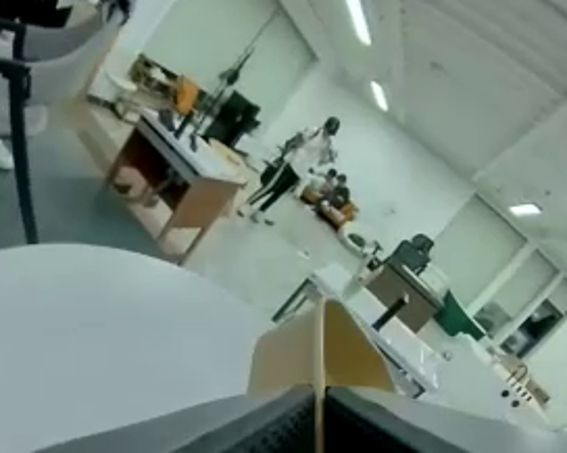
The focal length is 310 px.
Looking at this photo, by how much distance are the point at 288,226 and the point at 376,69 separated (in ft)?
9.410

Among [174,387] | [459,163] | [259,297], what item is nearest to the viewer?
[174,387]

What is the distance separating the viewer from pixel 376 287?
340.3cm

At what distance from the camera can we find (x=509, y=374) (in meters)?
3.144

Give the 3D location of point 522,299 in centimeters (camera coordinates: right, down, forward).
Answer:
(371.7, 115.4, 407.1)

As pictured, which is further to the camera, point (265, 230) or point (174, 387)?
point (265, 230)

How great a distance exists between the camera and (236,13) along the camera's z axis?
3.930 meters

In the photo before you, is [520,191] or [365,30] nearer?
[365,30]

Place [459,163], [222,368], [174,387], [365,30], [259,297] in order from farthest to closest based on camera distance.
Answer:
[459,163]
[365,30]
[259,297]
[222,368]
[174,387]

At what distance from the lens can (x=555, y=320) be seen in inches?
152.89

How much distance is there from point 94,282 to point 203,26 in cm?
443.9

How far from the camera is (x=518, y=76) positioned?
2274mm

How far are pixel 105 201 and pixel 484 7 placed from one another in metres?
2.976

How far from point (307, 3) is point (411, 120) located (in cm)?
251.2

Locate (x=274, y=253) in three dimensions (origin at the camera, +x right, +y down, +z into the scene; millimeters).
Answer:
(-101, 285, 3309)

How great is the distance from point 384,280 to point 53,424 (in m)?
3.478

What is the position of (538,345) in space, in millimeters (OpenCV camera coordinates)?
(4041, 1921, 3920)

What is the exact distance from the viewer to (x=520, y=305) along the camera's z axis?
13.394 feet

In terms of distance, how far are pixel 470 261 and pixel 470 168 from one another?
1478mm

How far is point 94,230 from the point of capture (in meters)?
1.388

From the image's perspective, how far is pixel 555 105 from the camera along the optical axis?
212.9 cm

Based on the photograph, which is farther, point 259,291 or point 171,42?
point 171,42

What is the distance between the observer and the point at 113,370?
242mm
